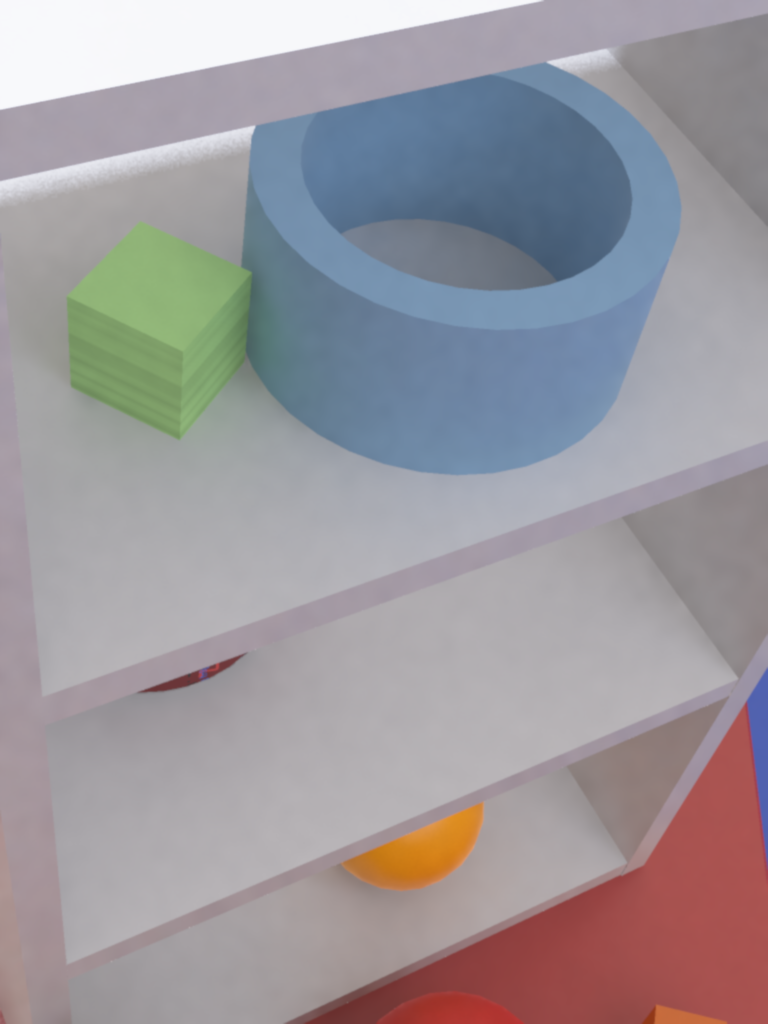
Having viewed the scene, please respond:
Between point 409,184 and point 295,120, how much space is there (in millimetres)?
54

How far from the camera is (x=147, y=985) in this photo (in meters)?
0.557

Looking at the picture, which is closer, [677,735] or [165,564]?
[165,564]

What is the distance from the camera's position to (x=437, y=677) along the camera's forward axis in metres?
0.485

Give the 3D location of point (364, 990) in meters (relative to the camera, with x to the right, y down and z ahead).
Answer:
(-0.007, 0.181, 0.572)

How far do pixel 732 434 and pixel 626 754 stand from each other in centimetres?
24.4

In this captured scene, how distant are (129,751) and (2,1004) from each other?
0.144 meters

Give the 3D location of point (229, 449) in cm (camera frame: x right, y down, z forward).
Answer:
(-3.5, -1.4, 34.6)

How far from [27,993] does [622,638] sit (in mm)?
218

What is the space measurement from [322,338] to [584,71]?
17.2 centimetres

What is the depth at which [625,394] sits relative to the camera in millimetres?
373

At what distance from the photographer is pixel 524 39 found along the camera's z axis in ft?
0.736

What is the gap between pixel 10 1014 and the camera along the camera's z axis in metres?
0.513

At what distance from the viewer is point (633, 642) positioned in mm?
504

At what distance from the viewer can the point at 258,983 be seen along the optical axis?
1.846 ft

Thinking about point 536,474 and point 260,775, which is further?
point 260,775

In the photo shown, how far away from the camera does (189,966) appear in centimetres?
56.3

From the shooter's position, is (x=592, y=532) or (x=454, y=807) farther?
(x=592, y=532)

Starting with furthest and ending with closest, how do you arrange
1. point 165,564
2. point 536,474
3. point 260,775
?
point 260,775, point 536,474, point 165,564

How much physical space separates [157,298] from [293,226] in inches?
1.35

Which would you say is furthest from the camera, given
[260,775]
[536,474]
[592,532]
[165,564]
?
[592,532]

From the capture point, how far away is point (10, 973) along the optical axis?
45.2 cm

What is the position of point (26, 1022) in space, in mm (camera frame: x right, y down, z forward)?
(-107, 153, 454)
